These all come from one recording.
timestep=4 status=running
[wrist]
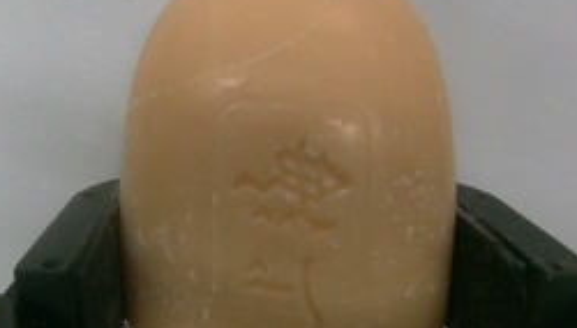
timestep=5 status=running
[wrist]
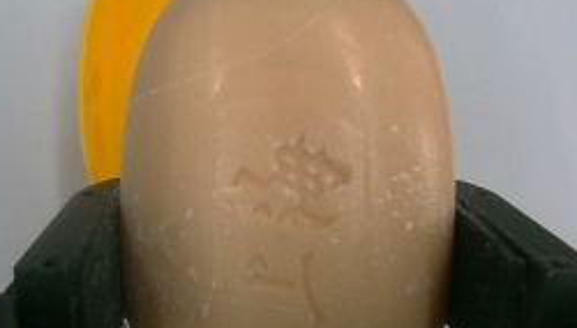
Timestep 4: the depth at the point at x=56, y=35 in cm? 9.5
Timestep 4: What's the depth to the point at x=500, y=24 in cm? 10.2
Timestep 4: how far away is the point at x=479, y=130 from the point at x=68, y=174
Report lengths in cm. 8.2
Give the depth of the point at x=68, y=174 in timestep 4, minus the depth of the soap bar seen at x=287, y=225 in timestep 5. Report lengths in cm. 2.2
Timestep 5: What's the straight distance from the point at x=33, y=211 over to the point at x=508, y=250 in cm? 15.2
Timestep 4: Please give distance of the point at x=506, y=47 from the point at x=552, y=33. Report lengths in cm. 0.9
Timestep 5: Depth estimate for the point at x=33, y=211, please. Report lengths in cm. 16.8
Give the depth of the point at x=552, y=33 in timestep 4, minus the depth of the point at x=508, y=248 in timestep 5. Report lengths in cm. 2.5
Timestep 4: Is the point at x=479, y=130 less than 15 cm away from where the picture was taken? yep
